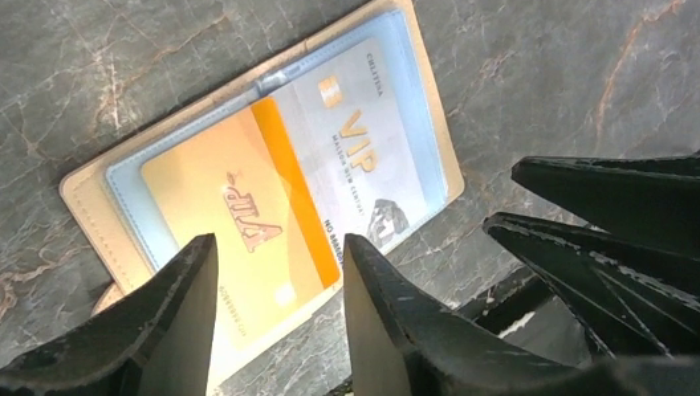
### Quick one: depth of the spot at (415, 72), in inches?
Roughly 9.5 in.

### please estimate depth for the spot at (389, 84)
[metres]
0.234 m or so.

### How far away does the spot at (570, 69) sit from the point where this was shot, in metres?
0.332 m, roughly.

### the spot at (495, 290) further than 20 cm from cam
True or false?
true

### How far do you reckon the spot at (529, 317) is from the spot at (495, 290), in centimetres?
Around 3.6 cm.

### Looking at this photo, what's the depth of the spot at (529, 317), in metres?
Its depth is about 0.358 m.

